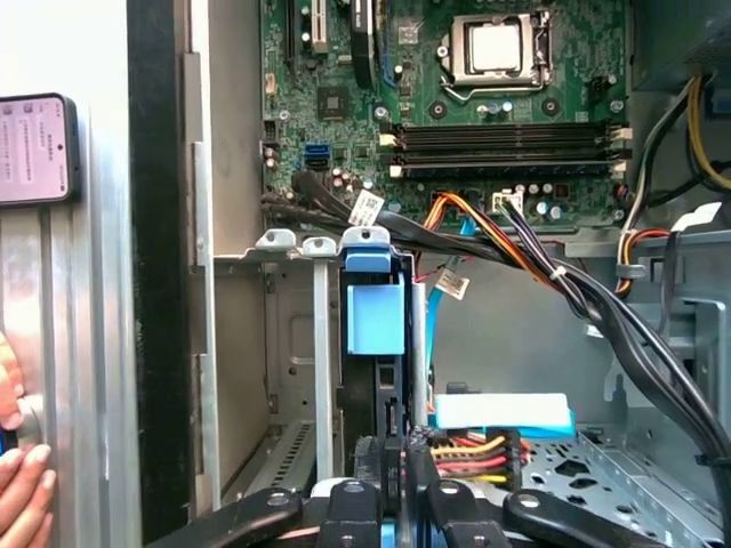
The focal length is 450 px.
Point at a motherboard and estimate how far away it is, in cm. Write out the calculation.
Position in the image: (491, 102)
Opposite edges: (264, 115), (626, 115)
Size in pixels = 626 - 264 = 362 px
True size ≈ 24.4 cm
Depth = focal length * true size / size in pixels = 450 * 24.4 / 362 = 30.3 cm
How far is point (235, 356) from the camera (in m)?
0.259
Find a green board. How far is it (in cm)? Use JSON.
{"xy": [587, 27], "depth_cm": 29.9}
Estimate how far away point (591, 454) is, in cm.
28.6
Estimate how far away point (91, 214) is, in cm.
33.6
